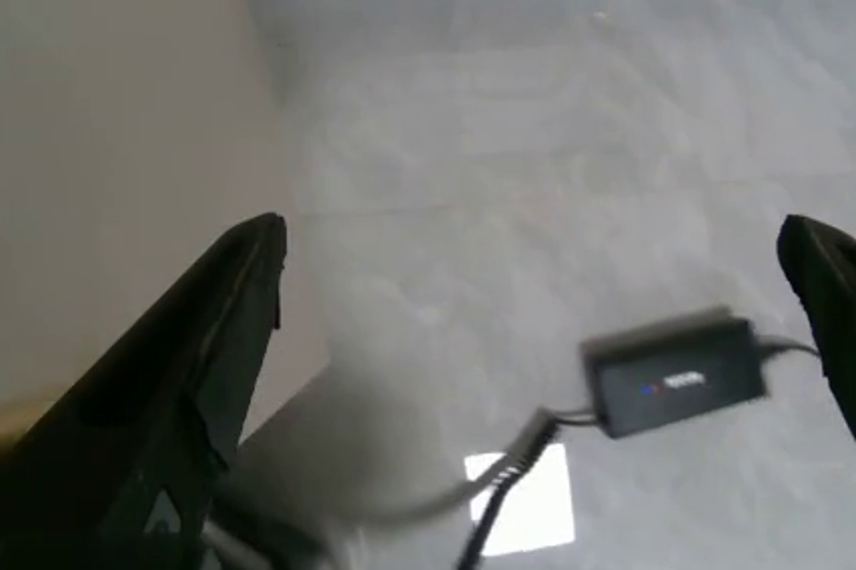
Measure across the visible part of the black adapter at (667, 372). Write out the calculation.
Physical size: about 20.0 cm
Edges: (592, 394), (758, 347)
Size in the image = sqrt((758 - 592)^2 + (394 - 347)^2) = 173 px
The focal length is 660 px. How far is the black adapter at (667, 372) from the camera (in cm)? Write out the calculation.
Distance from the camera = focal length * physical size / size in the image = 660 * 20.0 / 173 = 76.3 cm
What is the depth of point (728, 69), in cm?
85.8
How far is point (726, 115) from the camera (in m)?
0.85
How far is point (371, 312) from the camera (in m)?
0.77
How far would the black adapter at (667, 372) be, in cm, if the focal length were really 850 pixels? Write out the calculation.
Distance from the camera = focal length * physical size / size in the image = 850 * 20.0 / 173 = 98.3 cm
